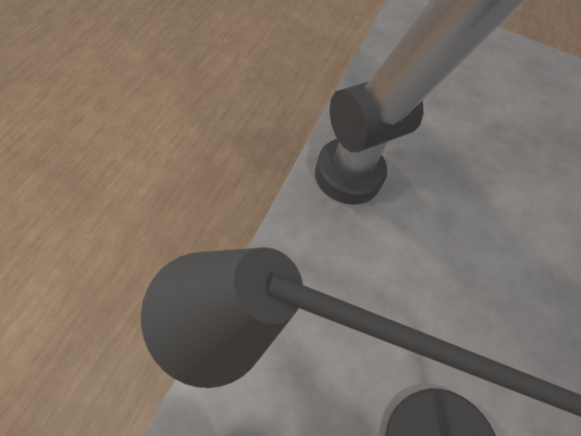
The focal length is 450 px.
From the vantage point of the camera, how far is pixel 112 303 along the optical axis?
3.905 feet

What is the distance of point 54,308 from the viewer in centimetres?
116.2

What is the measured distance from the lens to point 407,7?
931 millimetres

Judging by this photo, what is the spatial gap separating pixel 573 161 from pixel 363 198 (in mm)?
399

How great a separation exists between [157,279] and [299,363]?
0.990 feet

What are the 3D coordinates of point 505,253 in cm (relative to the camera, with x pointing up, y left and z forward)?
(-5.2, -31.2, 65.7)

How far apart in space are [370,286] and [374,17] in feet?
5.593

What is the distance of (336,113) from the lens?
22.36 inches

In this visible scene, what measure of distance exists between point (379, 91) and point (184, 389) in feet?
1.309

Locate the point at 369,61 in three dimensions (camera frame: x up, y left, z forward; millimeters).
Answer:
(288, -145, 830)

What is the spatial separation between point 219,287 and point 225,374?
0.072m

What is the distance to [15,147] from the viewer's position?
4.569ft

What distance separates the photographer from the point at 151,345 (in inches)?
10.67

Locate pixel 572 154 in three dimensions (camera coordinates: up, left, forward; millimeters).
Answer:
(108, -483, 778)

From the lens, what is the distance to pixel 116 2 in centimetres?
180.1

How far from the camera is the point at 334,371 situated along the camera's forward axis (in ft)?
1.765

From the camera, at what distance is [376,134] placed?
536mm
